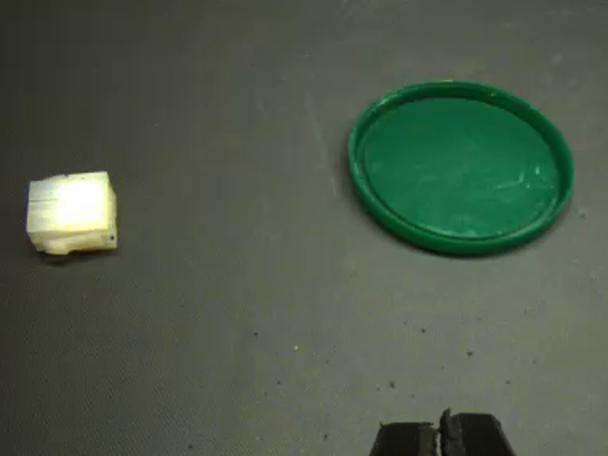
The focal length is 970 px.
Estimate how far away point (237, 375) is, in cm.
34.6
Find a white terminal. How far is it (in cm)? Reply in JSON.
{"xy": [72, 215], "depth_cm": 36.2}
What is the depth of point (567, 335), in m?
0.376
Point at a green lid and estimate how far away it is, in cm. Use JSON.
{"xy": [463, 167], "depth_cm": 42.1}
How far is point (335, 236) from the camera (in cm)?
38.7
